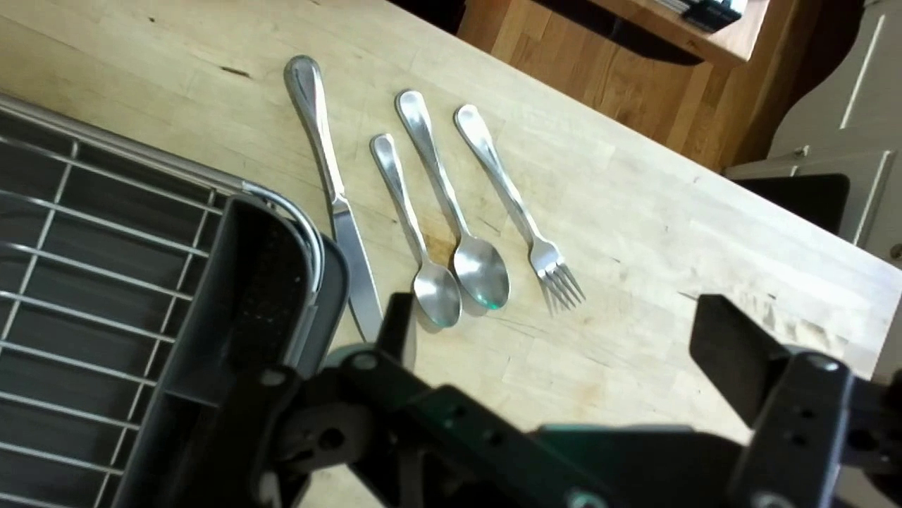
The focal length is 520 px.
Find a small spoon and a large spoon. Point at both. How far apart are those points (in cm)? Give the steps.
Small spoon: pixel (437, 291), depth ≈ 43.2 cm
Large spoon: pixel (477, 263), depth ≈ 43.5 cm
Difference across the image ≈ 4.1 cm
Depth difference = 43.5 − 43.2 = 0.3 cm
Total distance = √(difference across the image² + depth difference²) = √(4.1² + 0.3²) = 4.1 cm
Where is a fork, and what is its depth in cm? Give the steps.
Location: (546, 258)
Opposite edges: (459, 107), (571, 306)
Apparent size = √((571 − 459)² + (306 − 107)²) = 228 px
Physical size ≈ 20.0 cm
Distance from the camera = focal length × physical size / apparent size = 520 × 20.0 / 228 = 45.6 cm
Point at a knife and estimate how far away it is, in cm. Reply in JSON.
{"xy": [301, 69], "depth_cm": 40.1}
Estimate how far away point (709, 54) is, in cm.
50.6
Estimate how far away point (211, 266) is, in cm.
25.6
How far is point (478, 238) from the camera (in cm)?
43.9
